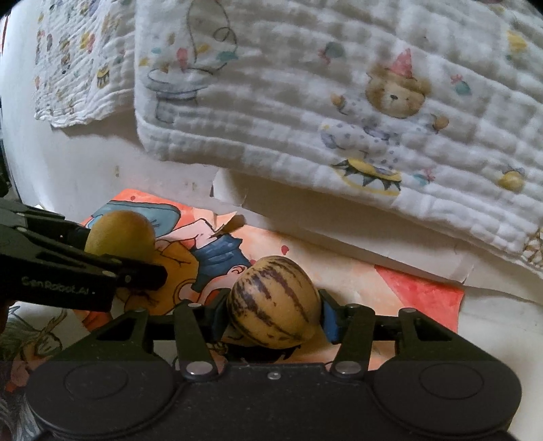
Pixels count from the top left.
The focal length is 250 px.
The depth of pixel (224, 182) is 0.18 meters.
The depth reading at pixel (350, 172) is 0.12 meters.
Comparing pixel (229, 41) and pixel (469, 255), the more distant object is pixel (469, 255).
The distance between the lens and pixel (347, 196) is 0.13 meters.
